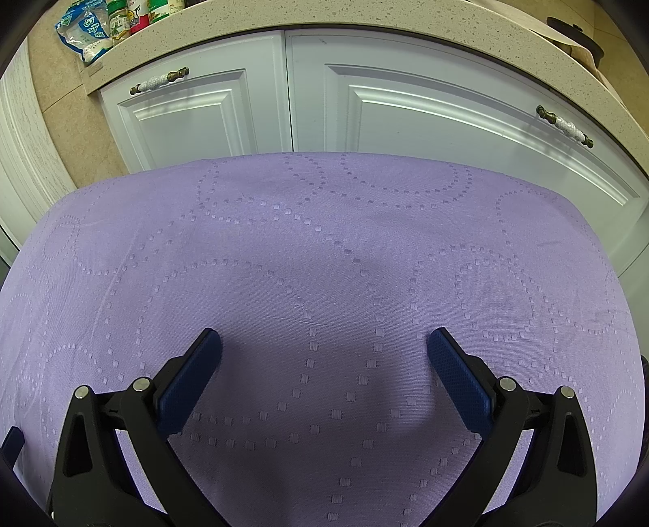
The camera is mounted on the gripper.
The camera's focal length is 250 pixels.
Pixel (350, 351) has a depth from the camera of 10.5 cm.
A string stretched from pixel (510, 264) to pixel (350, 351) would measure 11.7 cm.
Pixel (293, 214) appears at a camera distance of 15.2 cm.
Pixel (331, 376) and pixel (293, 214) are 9.7 cm apart.
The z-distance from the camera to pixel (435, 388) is 9.3 cm.
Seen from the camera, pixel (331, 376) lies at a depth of 9.8 cm.
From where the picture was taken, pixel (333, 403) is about 9.1 cm away.
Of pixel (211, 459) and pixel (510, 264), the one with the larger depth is pixel (510, 264).
